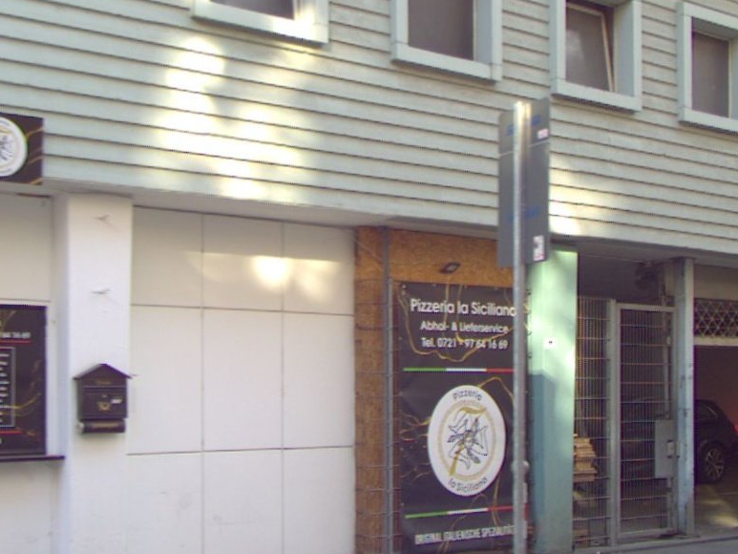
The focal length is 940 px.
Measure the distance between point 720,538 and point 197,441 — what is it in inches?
222

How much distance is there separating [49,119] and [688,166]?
6.97 metres

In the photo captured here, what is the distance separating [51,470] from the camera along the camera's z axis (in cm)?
687

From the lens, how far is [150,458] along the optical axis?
24.1 ft

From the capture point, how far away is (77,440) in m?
6.62

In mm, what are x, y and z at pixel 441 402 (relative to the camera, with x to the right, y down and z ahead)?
(666, 1140, 8893)

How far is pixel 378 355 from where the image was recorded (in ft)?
27.9

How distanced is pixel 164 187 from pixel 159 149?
0.46 meters

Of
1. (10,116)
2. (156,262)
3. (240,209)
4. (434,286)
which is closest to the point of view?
(10,116)

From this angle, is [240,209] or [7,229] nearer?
[7,229]

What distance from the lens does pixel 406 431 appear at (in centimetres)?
853

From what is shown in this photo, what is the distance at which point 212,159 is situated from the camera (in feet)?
23.7

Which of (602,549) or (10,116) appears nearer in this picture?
(10,116)

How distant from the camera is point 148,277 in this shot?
7.49m

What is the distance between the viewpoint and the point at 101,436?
6751mm

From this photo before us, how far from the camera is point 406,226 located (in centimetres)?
900

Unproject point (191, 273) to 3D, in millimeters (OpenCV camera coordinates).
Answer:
(-1484, -27, 7724)

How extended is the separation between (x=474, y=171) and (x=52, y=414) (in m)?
4.32

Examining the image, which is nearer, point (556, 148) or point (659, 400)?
point (556, 148)

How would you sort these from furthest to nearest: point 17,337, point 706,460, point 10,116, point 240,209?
1. point 706,460
2. point 240,209
3. point 17,337
4. point 10,116

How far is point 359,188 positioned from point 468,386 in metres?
2.23

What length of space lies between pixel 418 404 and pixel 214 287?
221 cm

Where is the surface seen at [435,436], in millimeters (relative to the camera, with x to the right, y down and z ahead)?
(610, 1430, 8796)
